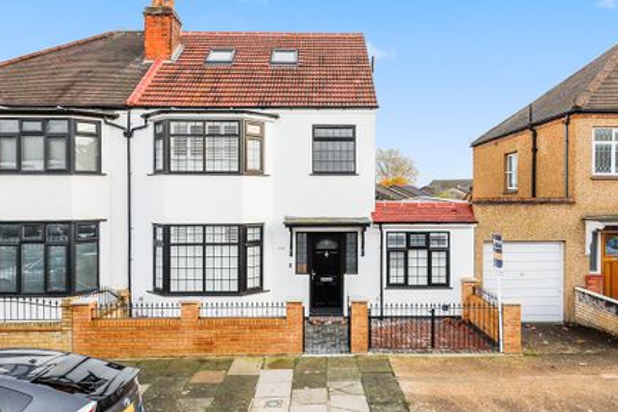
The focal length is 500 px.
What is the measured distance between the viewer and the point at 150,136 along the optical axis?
1392 centimetres

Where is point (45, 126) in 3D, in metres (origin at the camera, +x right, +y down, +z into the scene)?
(-6.91, -2.09, 13.39)

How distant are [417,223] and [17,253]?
34.8 feet

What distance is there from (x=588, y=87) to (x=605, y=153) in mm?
2174

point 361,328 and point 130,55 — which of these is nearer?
point 361,328

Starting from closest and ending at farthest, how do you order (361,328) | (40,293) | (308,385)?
(308,385)
(361,328)
(40,293)

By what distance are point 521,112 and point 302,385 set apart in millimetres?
17184

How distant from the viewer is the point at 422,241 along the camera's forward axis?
13939 millimetres

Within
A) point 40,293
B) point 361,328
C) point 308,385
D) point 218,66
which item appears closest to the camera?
point 308,385

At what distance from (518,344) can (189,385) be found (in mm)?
6901

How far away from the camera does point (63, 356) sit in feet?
20.8

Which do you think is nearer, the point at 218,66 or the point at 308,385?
the point at 308,385

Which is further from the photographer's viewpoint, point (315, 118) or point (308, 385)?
point (315, 118)

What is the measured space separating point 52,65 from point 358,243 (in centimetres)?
1117

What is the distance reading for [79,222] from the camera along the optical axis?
13507 millimetres

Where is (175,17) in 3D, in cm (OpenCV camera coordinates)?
(-440, -622, 1660)

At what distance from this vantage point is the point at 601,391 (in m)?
8.58

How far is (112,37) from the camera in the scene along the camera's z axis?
18.0 meters

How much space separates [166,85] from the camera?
48.4ft

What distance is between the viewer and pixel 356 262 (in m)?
14.0

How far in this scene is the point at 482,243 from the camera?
13.9 metres

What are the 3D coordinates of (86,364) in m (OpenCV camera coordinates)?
(-2.70, 1.92, 6.21)

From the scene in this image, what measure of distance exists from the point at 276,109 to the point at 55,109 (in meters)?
5.75
